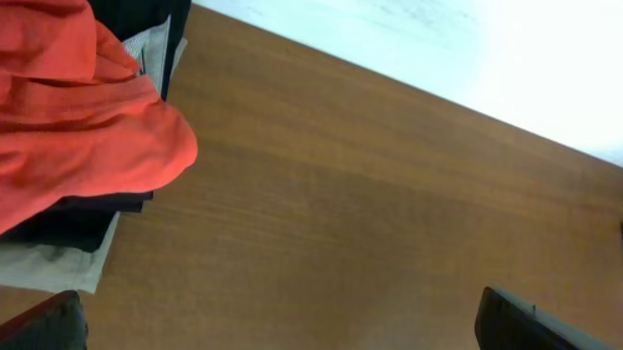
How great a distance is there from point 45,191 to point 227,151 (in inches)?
7.65

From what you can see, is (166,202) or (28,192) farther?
(166,202)

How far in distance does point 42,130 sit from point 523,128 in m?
0.711

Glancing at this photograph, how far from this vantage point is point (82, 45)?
10.33 inches

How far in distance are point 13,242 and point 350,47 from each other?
0.415m

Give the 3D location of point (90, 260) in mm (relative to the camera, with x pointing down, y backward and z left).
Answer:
(71, -323, 183)

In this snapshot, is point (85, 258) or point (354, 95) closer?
point (85, 258)

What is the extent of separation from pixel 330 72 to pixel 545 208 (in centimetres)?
44.5

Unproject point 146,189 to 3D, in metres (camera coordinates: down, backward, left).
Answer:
(0.012, -0.310, 0.130)

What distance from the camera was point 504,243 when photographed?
631mm

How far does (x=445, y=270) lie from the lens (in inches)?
22.04

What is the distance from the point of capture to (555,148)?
75.3 centimetres

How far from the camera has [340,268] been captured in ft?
1.569

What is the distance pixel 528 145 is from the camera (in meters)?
0.714

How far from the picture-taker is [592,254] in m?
0.741

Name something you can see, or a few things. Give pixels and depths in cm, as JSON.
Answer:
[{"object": "T-shirt", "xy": [3, 117], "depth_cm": 25.5}]

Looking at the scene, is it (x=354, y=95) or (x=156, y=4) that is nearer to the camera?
(x=156, y=4)

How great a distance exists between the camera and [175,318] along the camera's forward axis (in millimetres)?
375
